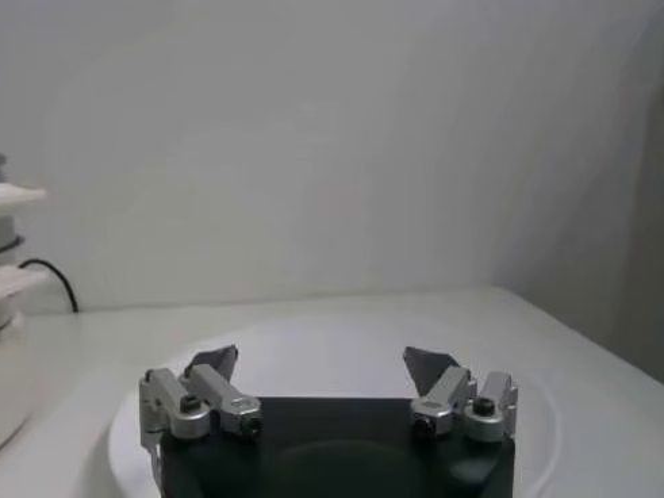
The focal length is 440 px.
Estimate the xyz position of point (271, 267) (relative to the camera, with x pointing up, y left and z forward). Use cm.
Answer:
(-2.7, 9.0, 64.3)

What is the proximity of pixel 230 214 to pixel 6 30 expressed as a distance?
1.260 ft

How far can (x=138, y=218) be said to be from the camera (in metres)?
0.61

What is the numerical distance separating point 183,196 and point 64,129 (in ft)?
0.62

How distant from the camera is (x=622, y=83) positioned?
63.1 cm

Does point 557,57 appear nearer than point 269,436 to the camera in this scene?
No

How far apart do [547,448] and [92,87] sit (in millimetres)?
646

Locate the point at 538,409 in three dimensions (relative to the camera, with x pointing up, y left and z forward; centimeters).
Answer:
(-11.1, -14.2, 31.4)

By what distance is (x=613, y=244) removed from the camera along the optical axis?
0.68 meters

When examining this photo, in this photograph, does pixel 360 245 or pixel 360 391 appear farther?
pixel 360 245

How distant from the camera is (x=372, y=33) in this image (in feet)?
1.93

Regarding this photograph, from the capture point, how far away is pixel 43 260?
61.6 cm

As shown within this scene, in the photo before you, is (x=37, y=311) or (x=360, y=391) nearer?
(x=360, y=391)

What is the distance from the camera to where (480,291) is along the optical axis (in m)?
0.65

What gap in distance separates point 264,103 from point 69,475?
18.77 inches

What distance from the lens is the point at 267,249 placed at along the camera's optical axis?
63.8 cm

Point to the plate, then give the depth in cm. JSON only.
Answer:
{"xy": [310, 345], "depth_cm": 45.4}

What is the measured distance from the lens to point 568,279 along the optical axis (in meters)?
0.68
